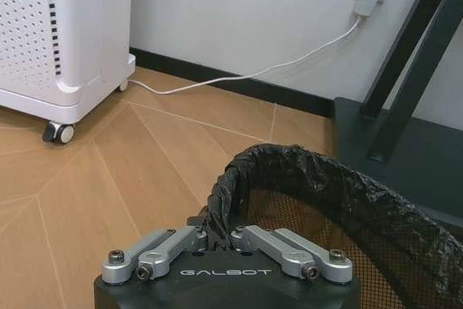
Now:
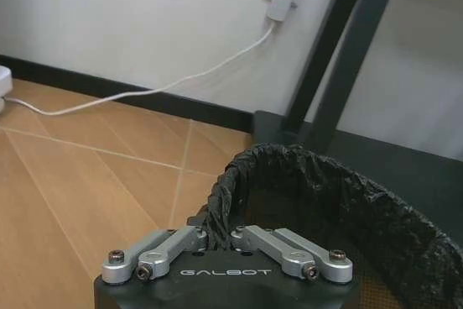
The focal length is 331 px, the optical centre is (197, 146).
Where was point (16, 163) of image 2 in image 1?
[141, 127]
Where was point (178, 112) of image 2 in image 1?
[264, 96]
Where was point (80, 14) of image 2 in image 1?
[189, 11]
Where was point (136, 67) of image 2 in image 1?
[231, 56]
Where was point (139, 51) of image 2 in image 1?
[235, 43]
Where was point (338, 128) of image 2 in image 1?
[414, 115]
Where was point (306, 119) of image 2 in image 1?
[384, 106]
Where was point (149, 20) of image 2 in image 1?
[247, 16]
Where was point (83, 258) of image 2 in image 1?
[198, 197]
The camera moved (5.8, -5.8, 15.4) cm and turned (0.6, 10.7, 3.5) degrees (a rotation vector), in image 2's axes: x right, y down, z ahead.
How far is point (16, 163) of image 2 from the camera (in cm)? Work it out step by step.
Same point in image 1: (141, 127)
Lens distortion: small
Without the rotation = (141, 127) rotated by (-0.6, -10.7, -3.5) degrees = (74, 135)
Disparity in x = 74 - 16 = 58 px
Pixels from centre = 74 - 197 = -123 px
Depth = (focal length * move right - pixels from centre * move ahead) / disparity = (331 * 5.8 - (-123) * 15.4) / 58 = (1919.8 - (-1894.2)) / 58 = 3814 / 58 = 65.8 cm
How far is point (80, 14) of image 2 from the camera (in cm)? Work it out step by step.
Same point in image 1: (189, 11)
Lens distortion: small
Without the rotation = (189, 11) rotated by (-0.6, -10.7, -3.5) degrees = (118, 14)
Disparity in x = 118 - 80 = 38 px
Pixels from centre = 118 - 197 = -79 px
Depth = (focal length * move right - pixels from centre * move ahead) / disparity = (331 * 5.8 - (-79) * 15.4) / 38 = (1919.8 - (-1216.6)) / 38 = 3136.4 / 38 = 82.5 cm
